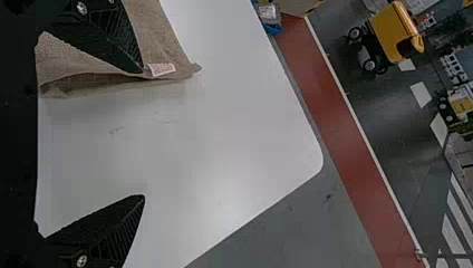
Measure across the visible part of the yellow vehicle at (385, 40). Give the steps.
Real size ≈ 72.3 cm
Endpoints: (373, 17), (397, 63)
Apparent size = √((397 - 373)² + (63 - 17)²) = 52 px
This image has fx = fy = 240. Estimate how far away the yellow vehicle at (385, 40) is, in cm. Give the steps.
Distance = focal length · real size / apparent size = 240 · 72.3 / 52 = 333.7 cm
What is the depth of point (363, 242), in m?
1.949
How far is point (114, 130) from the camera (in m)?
0.223
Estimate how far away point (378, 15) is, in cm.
333.3
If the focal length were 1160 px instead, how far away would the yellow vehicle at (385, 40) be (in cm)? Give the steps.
Distance = focal length · real size / apparent size = 1160 · 72.3 / 52 = 1612.8 cm
